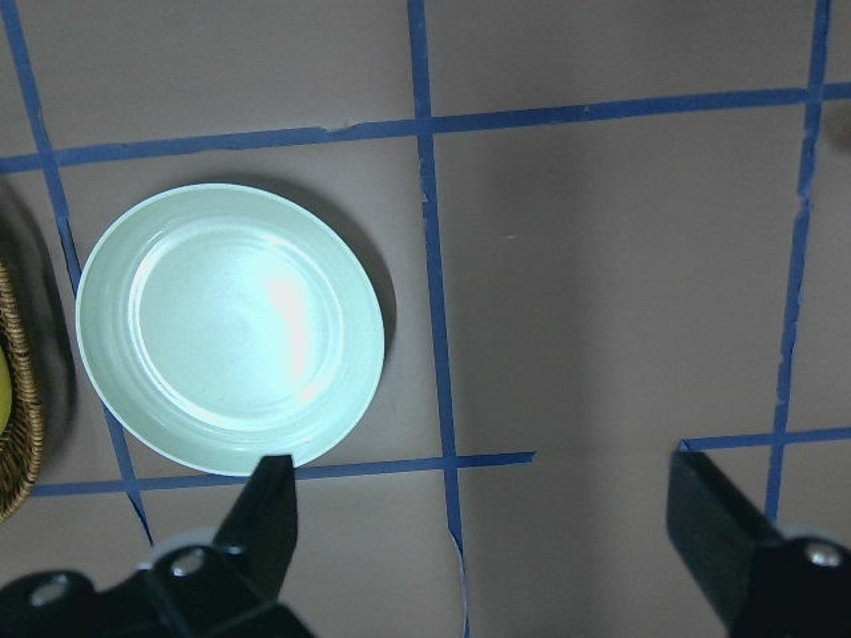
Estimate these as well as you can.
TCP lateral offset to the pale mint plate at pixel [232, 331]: Left by 154 millimetres
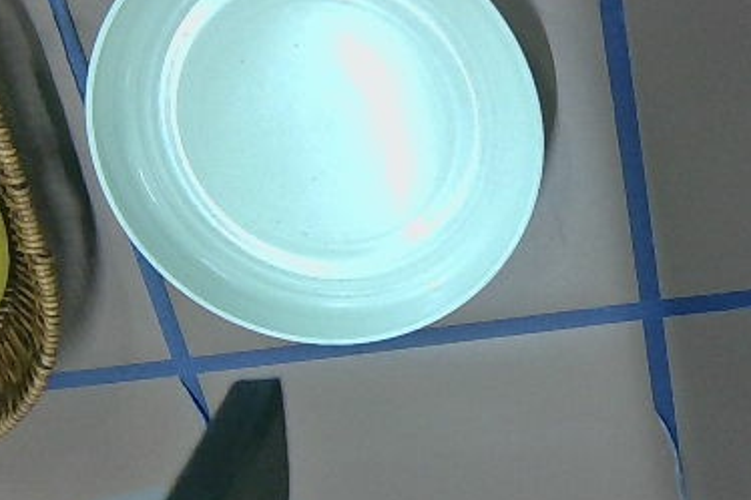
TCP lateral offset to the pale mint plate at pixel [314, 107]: Left by 98 millimetres
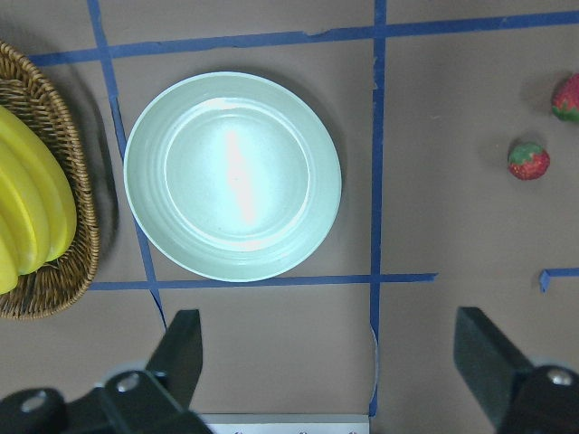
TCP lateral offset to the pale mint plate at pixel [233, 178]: Left by 76 millimetres
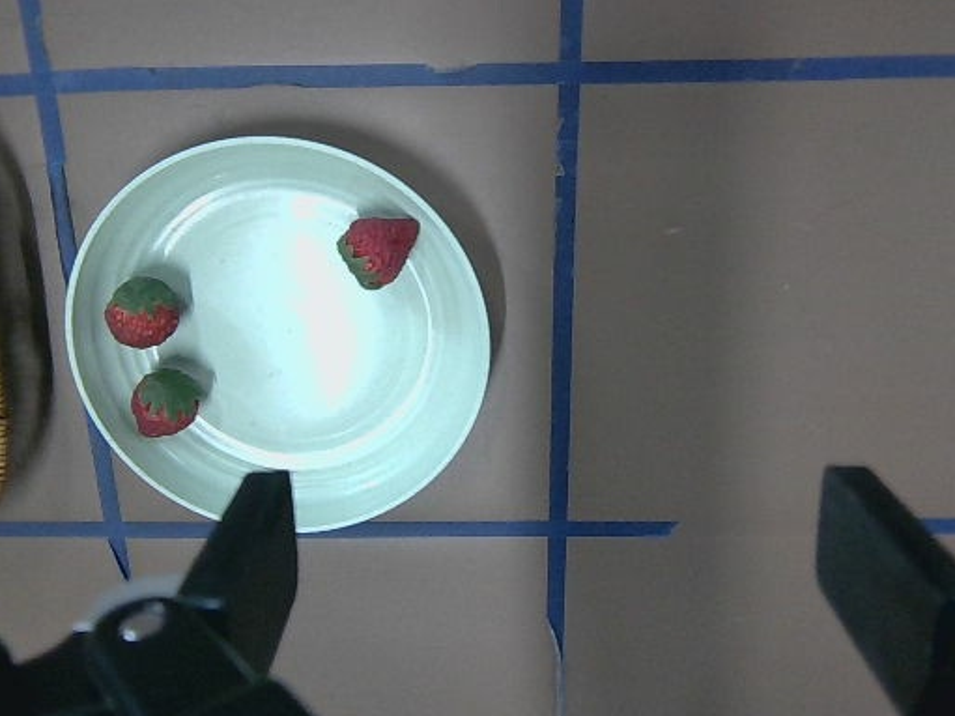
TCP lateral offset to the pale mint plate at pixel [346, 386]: Left by 89 millimetres
